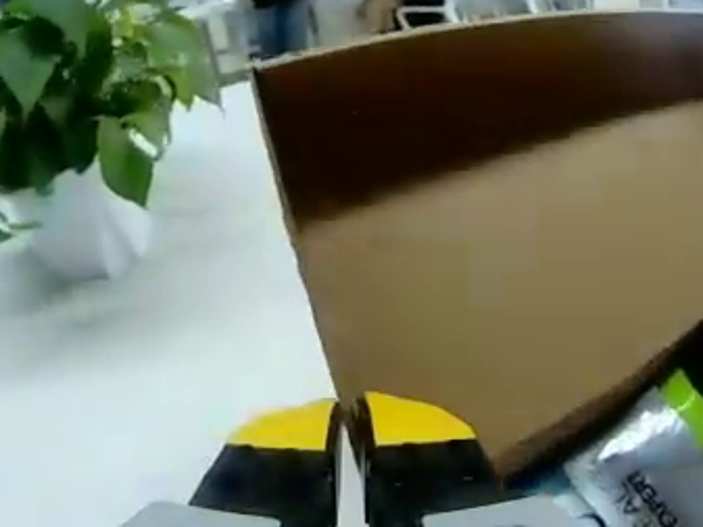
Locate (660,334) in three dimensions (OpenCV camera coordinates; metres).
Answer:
(0.137, 0.037, 0.161)

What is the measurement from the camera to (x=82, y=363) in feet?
1.07

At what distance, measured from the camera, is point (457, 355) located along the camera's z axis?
16.4 cm

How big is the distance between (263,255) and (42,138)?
0.742 ft

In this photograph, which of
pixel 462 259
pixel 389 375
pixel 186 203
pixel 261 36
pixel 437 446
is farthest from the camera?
pixel 261 36

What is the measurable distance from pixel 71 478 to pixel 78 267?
24.1 centimetres

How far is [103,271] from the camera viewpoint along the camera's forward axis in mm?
414

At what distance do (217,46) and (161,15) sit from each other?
9.882ft

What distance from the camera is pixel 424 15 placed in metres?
2.29

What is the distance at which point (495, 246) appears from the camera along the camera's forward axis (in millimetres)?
187

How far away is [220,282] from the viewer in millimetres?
387

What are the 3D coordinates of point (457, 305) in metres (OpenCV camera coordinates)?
(0.043, 0.017, 0.174)

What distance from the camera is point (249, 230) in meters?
0.45

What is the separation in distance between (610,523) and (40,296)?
1.729ft

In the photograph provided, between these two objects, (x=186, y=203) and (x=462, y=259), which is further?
(x=186, y=203)

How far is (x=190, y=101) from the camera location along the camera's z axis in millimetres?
419

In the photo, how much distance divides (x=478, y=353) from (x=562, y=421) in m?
0.05

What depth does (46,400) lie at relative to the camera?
0.29m

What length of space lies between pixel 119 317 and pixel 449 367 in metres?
0.32

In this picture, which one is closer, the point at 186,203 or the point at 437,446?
the point at 437,446

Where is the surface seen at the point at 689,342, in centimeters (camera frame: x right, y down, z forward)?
(17.1, 4.8, 17.5)

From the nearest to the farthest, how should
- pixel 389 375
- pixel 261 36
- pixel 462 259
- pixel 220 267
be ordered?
pixel 389 375 < pixel 462 259 < pixel 220 267 < pixel 261 36

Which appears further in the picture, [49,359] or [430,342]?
[49,359]
